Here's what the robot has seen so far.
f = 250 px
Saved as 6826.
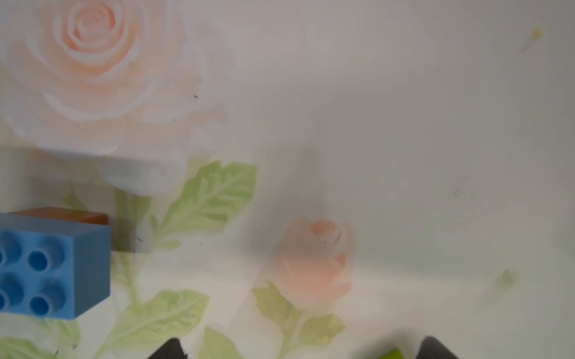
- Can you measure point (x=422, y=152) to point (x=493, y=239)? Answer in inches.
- 2.3 inches
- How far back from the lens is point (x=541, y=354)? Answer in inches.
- 4.9 inches
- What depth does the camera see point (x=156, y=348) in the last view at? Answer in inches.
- 5.4 inches
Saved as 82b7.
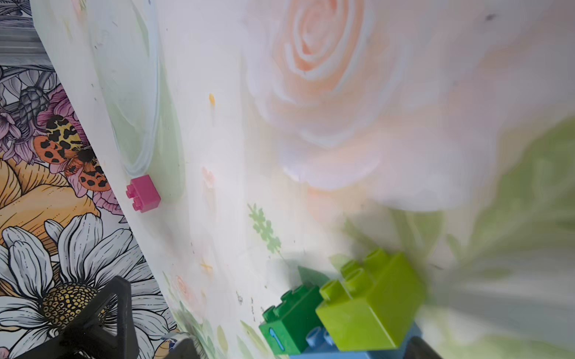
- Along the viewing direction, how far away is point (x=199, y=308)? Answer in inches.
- 15.7 inches
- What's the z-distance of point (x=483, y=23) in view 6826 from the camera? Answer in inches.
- 4.8 inches
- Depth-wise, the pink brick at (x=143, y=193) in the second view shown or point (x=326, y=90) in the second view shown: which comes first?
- Point (x=326, y=90) in the second view shown
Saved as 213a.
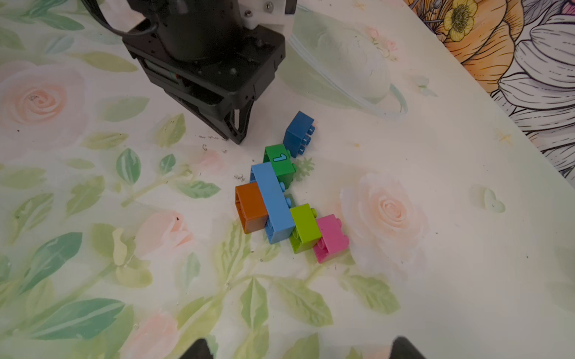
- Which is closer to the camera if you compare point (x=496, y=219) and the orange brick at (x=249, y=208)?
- The orange brick at (x=249, y=208)
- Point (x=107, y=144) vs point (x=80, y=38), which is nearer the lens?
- Point (x=107, y=144)
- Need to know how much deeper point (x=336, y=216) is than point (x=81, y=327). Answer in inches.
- 3.2 inches
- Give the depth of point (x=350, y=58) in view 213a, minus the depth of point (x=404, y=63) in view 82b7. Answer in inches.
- 11.9 inches
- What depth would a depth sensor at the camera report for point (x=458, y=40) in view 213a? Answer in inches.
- 18.4 inches
